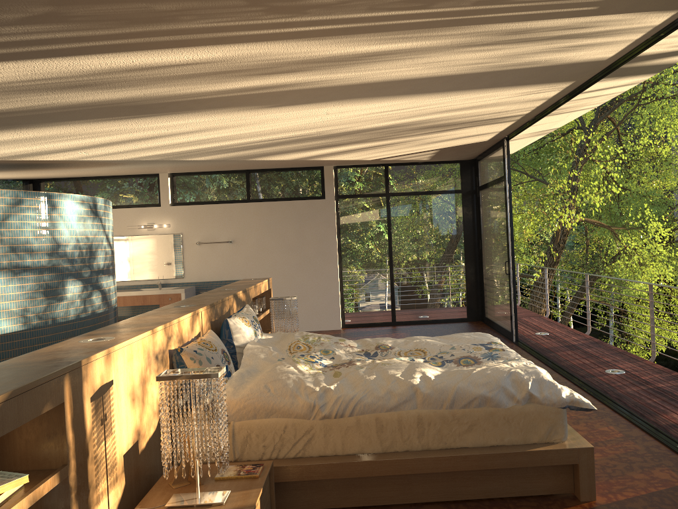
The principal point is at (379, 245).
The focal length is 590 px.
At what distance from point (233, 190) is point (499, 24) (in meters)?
6.78

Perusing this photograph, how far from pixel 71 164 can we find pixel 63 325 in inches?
47.6

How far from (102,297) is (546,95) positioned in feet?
12.2

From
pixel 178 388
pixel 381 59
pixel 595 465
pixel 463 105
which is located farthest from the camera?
pixel 463 105

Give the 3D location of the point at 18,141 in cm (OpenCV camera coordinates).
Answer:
(-183, -53, 296)

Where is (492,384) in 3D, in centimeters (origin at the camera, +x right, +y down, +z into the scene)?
(58, 72, 303)

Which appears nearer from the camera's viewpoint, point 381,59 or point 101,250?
point 381,59

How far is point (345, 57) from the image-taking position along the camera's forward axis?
2706 mm

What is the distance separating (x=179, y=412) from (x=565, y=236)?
11060 millimetres

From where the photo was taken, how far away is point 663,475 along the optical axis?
3159 mm

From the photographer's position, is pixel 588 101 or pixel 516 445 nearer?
pixel 516 445

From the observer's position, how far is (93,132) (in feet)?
10.1

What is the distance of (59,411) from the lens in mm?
1925

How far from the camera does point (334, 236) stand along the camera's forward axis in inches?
348

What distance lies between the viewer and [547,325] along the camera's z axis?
327 inches

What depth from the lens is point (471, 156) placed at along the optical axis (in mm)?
8509

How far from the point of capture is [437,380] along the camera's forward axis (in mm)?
3095

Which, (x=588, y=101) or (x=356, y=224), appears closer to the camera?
(x=588, y=101)

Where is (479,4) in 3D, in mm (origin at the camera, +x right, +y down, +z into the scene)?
(405, -976, 2369)

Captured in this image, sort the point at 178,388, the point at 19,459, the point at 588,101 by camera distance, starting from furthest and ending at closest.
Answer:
1. the point at 588,101
2. the point at 178,388
3. the point at 19,459

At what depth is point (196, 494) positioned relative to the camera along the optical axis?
2319 millimetres

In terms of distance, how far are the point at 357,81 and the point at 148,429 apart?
6.62ft

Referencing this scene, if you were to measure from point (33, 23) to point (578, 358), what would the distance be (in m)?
5.60
